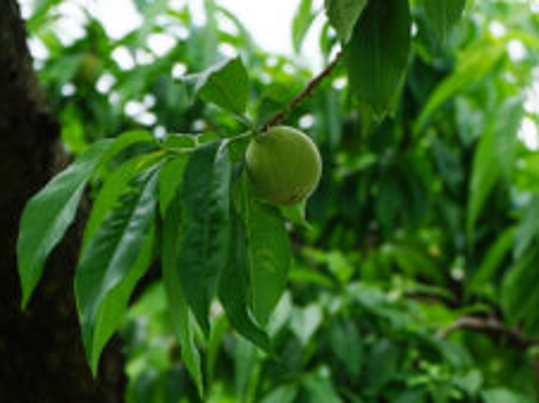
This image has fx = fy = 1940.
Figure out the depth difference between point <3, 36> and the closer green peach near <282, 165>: ~0.52 m.
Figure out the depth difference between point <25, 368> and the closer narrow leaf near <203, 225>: ~0.63 m.
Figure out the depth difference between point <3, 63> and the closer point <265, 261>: ~0.48 m.
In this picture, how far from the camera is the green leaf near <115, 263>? ~1.15 m.
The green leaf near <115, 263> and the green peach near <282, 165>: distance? ~0.12 m.
